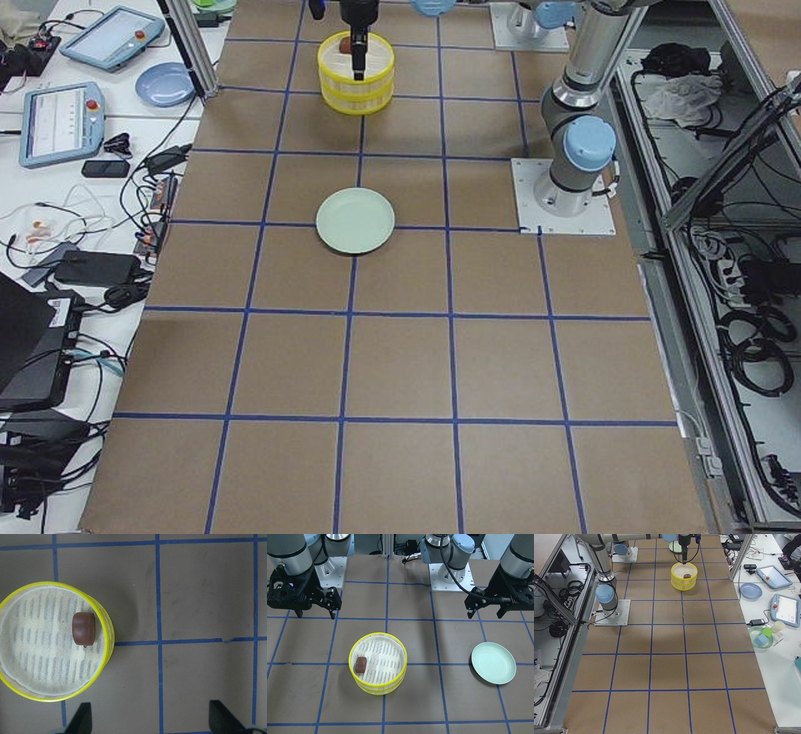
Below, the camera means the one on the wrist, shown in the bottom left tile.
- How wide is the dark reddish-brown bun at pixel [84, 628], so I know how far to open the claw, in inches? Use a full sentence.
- For the dark reddish-brown bun at pixel [84, 628], the width is 1.6 inches.
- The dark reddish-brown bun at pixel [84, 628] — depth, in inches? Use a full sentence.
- The dark reddish-brown bun at pixel [84, 628] lies at roughly 13.6 inches from the camera.
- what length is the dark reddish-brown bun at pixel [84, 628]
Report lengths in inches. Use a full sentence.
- End to end, the dark reddish-brown bun at pixel [84, 628] spans about 2.4 inches.
